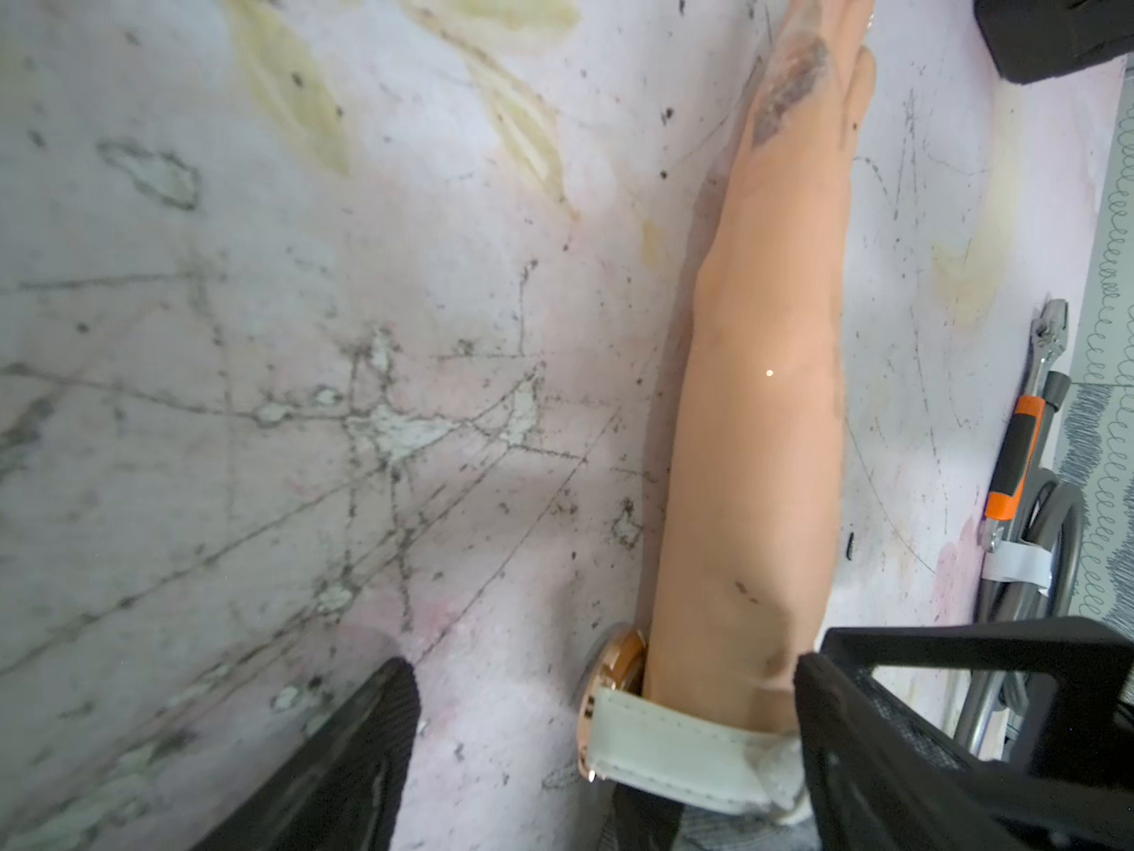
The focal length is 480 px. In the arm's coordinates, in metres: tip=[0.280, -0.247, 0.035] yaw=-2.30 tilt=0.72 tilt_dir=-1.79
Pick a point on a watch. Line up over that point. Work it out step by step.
Watch: at (614, 706)
Spot straight below the gripper: (541, 627)
Offset right in the picture ≈ 0.011 m
Offset up in the picture ≈ -0.017 m
Picture right, in the arm's axes = (cos(yaw), sin(yaw)) = (cos(-2.30), sin(-2.30)) = (-0.666, -0.746)
Picture up, in the arm's axes = (-sin(yaw), cos(yaw)) = (0.746, -0.666)
Move = offset right · picture right + offset up · picture up = 0.011 · (-0.666, -0.746) + (-0.017) · (0.746, -0.666) = (-0.020, 0.003) m
New position = tip + move = (0.280, -0.247) + (-0.020, 0.003) = (0.260, -0.244) m
Distance to move = √((-0.020)² + 0.003²) = 0.02022 m
Lined up to begin with (within 0.02 m)? 0.02022 ≥ 0.02, so no
